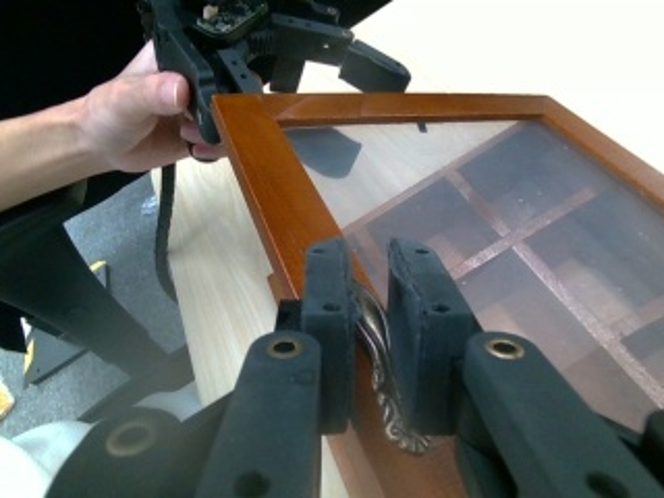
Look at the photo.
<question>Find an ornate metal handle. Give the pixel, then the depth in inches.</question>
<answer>column 382, row 374, 3.9 inches</answer>
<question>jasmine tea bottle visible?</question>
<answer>no</answer>
